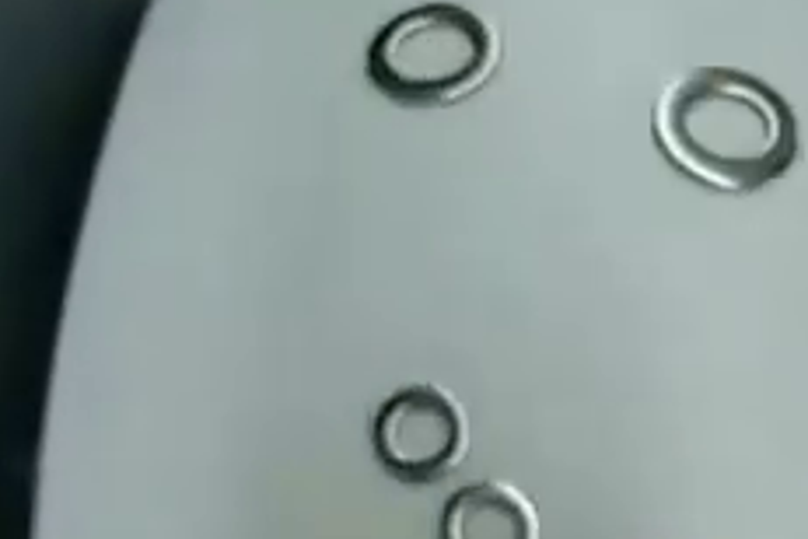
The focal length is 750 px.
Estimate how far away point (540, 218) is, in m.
0.17
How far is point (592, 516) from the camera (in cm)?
13.4
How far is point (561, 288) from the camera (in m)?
0.16
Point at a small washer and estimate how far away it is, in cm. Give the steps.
Pixel: (477, 498)
Opposite edges: (442, 530), (540, 530)
Span in the image = 540 - 442 = 98 px
Physical span ≈ 1.9 cm
Depth = focal length * physical span / span in the image = 750 * 1.9 / 98 = 14.5 cm
